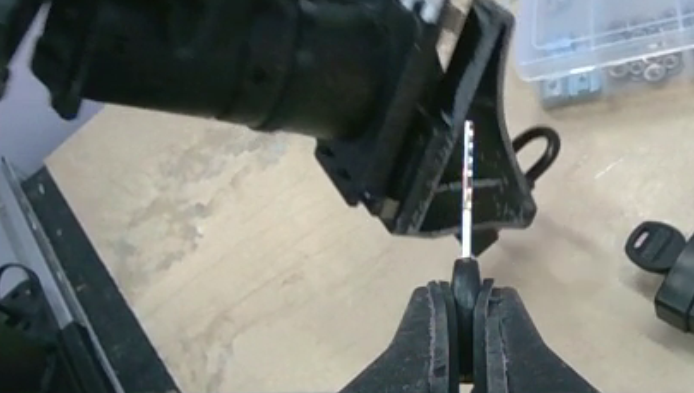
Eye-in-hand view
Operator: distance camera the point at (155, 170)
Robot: 25.0 in
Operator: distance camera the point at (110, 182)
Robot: 25.9 in
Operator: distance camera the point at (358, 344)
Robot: 16.9 in
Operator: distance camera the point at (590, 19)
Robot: 16.7 in
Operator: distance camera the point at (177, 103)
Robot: 10.4 in
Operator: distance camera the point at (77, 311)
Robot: 22.8 in
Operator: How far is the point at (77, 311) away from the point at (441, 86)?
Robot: 15.2 in
